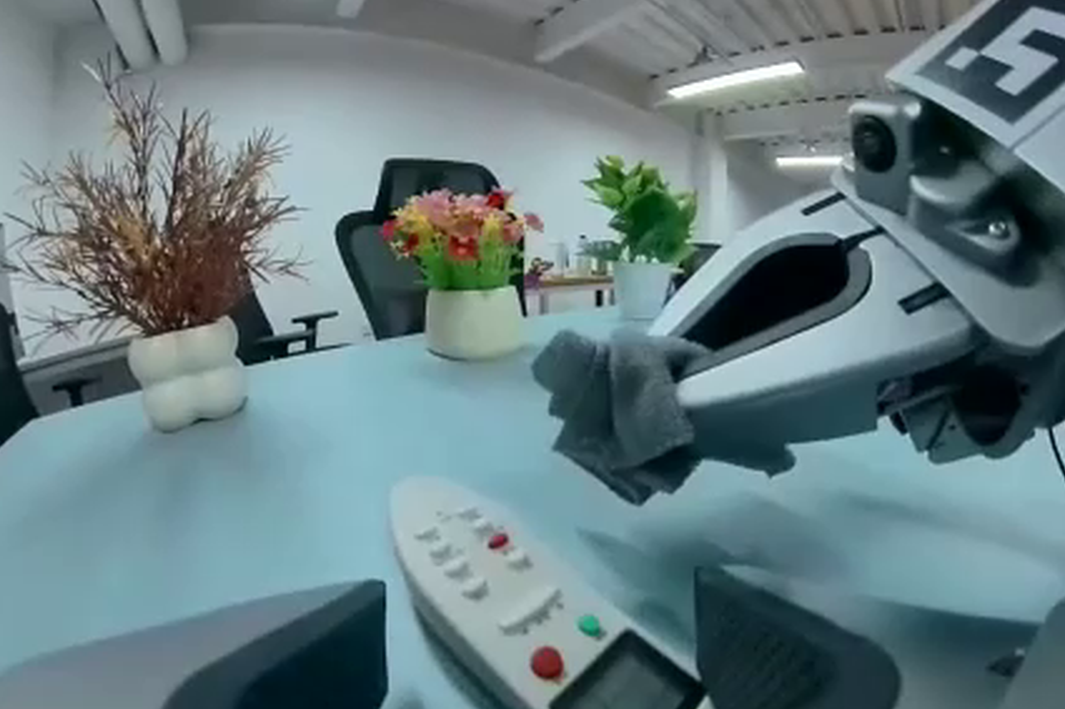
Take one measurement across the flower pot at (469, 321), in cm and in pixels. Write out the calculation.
Physical span ≈ 10.9 cm
Opposite edges: (427, 323), (519, 323)
Span in the image = 519 - 427 = 92 px
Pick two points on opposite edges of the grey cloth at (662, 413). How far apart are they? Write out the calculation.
Physical span ≈ 5.2 cm
Opposite edges: (645, 334), (678, 486)
Span in the image = √((678 - 645)² + (486 - 334)²) = 156 px
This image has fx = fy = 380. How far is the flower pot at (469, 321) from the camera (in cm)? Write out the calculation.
Distance = focal length · physical span / span in the image = 380 · 10.9 / 92 = 45.0 cm
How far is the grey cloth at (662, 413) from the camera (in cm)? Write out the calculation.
Distance = focal length · physical span / span in the image = 380 · 5.2 / 156 = 12.7 cm
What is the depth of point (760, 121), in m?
3.78
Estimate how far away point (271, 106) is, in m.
1.92
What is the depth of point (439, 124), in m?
2.57
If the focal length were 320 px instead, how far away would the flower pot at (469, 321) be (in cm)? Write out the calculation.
Distance = focal length · physical span / span in the image = 320 · 10.9 / 92 = 37.9 cm
